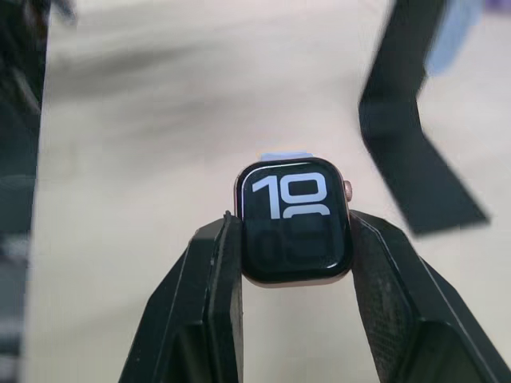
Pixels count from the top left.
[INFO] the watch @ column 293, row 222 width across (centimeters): 3.2
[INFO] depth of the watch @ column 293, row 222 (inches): 3.6
